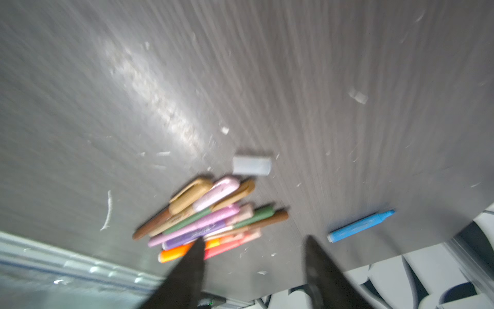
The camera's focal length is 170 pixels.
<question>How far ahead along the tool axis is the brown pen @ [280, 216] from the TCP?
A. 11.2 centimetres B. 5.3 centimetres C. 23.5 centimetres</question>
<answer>A</answer>
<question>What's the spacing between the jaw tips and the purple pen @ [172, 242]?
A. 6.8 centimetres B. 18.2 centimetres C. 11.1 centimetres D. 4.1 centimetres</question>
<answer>B</answer>
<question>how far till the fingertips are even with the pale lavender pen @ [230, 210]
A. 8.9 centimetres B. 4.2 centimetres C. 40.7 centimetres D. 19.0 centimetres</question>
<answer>A</answer>
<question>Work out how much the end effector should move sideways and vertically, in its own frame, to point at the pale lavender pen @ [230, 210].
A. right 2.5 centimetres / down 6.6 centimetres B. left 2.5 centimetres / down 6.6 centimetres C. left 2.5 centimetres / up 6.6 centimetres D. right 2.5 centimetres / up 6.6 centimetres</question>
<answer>B</answer>
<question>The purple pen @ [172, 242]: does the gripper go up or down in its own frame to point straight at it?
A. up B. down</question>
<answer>B</answer>
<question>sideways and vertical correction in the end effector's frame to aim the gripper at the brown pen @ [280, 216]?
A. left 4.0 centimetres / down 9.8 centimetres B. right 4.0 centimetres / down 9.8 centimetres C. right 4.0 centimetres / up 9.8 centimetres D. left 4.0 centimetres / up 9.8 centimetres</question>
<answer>B</answer>
